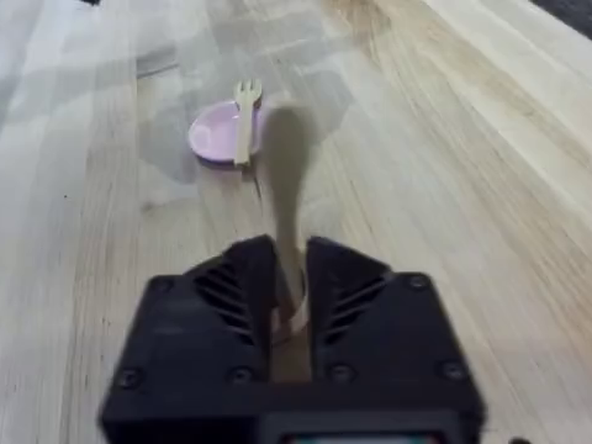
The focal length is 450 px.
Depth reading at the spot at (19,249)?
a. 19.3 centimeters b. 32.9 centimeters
b. 32.9 centimeters
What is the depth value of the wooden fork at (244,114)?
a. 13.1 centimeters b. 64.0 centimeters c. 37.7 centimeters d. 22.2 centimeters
c. 37.7 centimeters
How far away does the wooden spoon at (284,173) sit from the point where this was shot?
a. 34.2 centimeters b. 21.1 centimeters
a. 34.2 centimeters
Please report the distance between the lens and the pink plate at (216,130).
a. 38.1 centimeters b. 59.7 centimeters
a. 38.1 centimeters
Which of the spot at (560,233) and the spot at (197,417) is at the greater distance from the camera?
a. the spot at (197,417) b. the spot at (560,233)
b. the spot at (560,233)
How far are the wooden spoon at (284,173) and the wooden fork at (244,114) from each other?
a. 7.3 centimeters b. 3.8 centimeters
a. 7.3 centimeters
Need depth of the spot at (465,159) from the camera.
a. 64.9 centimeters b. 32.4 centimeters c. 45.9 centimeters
b. 32.4 centimeters
